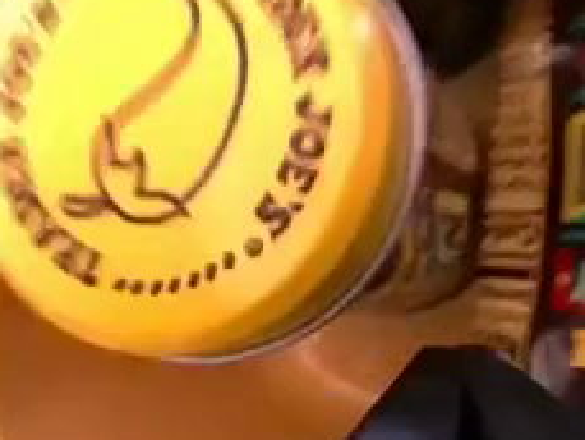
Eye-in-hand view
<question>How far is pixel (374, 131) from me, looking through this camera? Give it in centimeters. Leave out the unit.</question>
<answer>8.9</answer>
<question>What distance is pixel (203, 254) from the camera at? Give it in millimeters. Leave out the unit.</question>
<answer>93</answer>
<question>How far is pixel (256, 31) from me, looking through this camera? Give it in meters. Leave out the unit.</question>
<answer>0.092</answer>
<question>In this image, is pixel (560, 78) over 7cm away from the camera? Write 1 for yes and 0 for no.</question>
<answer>1</answer>
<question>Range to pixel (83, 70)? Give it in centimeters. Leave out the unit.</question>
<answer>9.9</answer>
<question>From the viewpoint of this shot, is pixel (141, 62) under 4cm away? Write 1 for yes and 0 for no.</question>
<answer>0</answer>
